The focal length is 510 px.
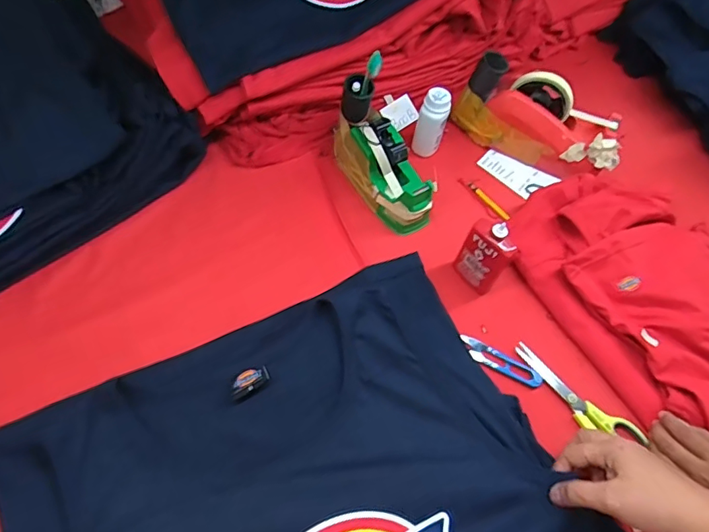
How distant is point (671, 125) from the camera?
2.694 ft

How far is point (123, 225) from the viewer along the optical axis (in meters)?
0.662

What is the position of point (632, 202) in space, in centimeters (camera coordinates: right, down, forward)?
(35.6, -8.1, 65.5)

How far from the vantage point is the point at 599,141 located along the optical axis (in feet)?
2.304

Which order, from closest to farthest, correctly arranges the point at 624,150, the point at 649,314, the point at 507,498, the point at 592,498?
the point at 592,498 → the point at 507,498 → the point at 649,314 → the point at 624,150

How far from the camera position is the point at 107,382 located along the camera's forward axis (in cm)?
53.0

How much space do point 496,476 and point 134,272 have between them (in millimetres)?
478

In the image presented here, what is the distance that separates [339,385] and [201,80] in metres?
0.415

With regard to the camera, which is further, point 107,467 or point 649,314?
point 649,314

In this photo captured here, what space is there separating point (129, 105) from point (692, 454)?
738 millimetres

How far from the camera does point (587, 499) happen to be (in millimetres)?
463

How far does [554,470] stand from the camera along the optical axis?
20.40 inches

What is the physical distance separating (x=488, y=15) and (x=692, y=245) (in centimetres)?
42.5

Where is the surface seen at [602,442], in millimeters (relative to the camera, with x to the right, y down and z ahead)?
(241, 172, 497)

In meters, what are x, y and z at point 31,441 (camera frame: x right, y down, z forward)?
(-0.308, 0.168, 0.487)

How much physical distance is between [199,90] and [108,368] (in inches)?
13.93

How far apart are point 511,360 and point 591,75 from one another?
1.816 feet

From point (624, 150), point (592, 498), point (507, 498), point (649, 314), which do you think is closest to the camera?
point (592, 498)

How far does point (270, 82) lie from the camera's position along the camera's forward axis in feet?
2.117

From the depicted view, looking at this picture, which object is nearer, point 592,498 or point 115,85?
point 592,498

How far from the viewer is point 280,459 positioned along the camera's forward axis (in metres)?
0.512

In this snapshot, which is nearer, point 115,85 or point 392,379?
point 392,379

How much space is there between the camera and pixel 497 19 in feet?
2.448
